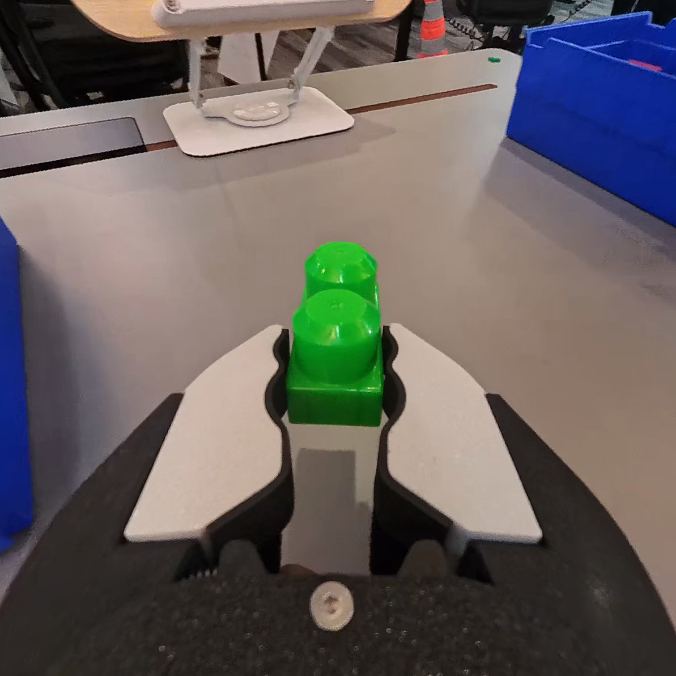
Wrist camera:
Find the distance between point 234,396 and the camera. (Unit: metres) 0.091 m
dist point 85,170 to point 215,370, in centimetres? 43.5 cm
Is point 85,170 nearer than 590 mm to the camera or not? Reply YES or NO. YES
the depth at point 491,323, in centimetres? 26.9 cm
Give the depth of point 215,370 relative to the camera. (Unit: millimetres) 101 mm
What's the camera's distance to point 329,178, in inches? 15.9 in
